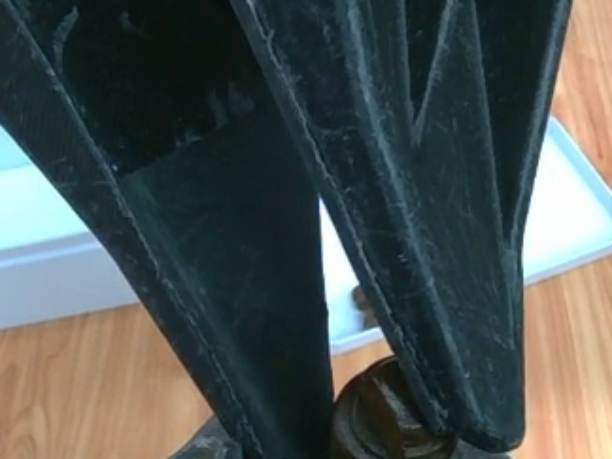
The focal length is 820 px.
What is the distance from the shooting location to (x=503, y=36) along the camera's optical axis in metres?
0.119

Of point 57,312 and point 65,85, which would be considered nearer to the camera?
point 65,85

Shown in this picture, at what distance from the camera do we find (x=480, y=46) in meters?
0.119

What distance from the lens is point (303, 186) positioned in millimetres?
128

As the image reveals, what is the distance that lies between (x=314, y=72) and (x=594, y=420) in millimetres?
341

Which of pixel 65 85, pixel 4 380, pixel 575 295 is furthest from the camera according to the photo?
pixel 575 295

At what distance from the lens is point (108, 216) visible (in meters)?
0.102

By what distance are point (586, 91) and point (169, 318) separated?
18.10 inches

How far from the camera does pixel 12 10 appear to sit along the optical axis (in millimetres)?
98

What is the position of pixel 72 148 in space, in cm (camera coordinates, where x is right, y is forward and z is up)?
(-2.8, 10.1, 1.0)

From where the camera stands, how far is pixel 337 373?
388mm

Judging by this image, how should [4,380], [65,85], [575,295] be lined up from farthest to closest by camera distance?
[575,295] > [4,380] > [65,85]

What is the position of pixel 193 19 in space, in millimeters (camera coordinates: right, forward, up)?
(-16, 120, 29)

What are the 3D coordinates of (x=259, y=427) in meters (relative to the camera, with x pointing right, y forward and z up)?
(-0.006, 0.104, -0.026)

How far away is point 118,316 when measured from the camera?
0.405 m

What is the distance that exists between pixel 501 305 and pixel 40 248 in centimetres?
29.3

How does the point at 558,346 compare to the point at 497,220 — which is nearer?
the point at 497,220

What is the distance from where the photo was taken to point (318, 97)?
8.4cm

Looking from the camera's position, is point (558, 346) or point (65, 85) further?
point (558, 346)

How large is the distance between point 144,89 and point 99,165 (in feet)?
0.045

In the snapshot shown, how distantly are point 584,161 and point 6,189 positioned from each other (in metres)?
0.318

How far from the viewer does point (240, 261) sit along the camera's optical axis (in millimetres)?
112
